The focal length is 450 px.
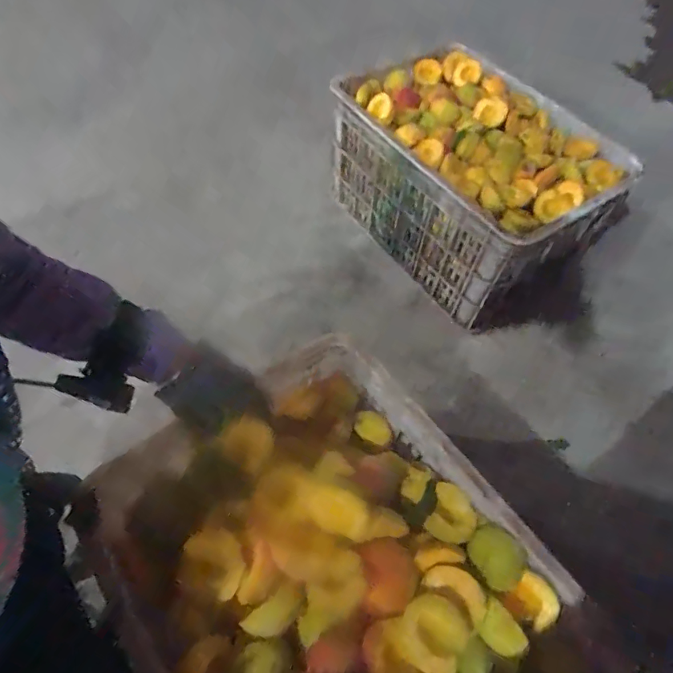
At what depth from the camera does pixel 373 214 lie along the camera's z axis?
38.54 inches

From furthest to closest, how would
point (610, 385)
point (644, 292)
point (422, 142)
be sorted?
point (644, 292), point (610, 385), point (422, 142)

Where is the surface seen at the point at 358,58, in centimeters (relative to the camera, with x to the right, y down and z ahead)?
(5.7, -72.4, 117.2)

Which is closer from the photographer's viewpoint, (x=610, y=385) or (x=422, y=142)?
(x=422, y=142)

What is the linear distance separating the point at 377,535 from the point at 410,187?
0.598 m

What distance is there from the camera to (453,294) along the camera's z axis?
90.4 cm

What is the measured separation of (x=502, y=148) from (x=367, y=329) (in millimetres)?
425

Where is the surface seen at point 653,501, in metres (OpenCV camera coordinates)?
(0.510, 0.265, 0.724)

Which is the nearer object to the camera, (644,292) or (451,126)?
(451,126)

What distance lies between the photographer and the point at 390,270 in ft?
3.269

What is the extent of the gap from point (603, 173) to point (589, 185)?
0.99 inches

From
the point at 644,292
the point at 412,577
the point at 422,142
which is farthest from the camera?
the point at 644,292

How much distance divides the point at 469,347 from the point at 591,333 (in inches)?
10.68

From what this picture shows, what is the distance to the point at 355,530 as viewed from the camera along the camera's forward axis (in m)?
0.453

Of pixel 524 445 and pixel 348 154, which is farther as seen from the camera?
pixel 348 154

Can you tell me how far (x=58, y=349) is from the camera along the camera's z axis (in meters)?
0.433

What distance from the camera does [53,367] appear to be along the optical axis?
0.433 metres

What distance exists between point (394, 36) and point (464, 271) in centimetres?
62.1

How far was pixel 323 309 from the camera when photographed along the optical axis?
0.963 meters

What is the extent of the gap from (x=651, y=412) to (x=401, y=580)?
2.260 feet

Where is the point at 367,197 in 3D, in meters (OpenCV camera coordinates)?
(0.066, -0.297, 0.958)

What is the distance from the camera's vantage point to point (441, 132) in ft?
2.744

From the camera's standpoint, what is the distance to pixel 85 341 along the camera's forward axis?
0.440 meters
